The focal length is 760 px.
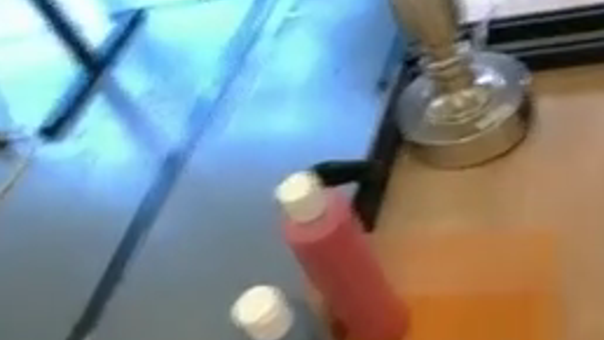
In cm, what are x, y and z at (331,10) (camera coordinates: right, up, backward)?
(11.5, 56.2, -279.3)

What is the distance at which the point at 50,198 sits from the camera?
2.63 m

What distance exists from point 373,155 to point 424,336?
0.685ft

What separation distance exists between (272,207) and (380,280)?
1.59 metres

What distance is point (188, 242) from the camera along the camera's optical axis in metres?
2.18

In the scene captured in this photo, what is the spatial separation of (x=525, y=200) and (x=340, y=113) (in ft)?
5.58

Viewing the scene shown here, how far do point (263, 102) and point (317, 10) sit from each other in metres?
0.49

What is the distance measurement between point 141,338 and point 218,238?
1.114ft

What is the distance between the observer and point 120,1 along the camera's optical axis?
11.693ft

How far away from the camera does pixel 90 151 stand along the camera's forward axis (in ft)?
9.04

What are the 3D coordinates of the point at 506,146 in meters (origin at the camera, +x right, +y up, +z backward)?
(0.187, 0.022, -0.678)

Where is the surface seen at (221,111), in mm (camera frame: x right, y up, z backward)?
(-252, 186, -2598)

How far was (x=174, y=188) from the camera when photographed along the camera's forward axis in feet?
7.86

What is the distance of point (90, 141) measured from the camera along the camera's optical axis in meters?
2.79

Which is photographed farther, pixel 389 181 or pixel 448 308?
pixel 389 181

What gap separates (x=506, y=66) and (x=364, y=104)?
5.256ft

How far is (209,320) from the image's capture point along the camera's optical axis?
1923 mm

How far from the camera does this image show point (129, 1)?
3.53 m

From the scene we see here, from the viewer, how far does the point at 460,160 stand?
26.97 inches
